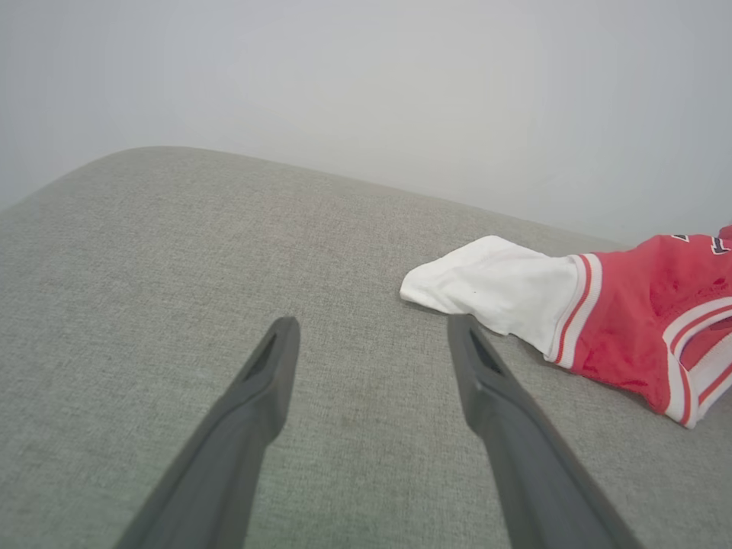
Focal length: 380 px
Distance (the spot at pixel (251, 276), the spot at pixel (135, 306)) (centimeters): 7.0
Euclidean distance the spot at pixel (422, 161) to the spot at pixel (513, 351) (centimeters): 40.0
depth of the spot at pixel (422, 161) (centimeters): 56.5
sensor-to-spot at pixel (226, 414) distance (centimeters): 7.2
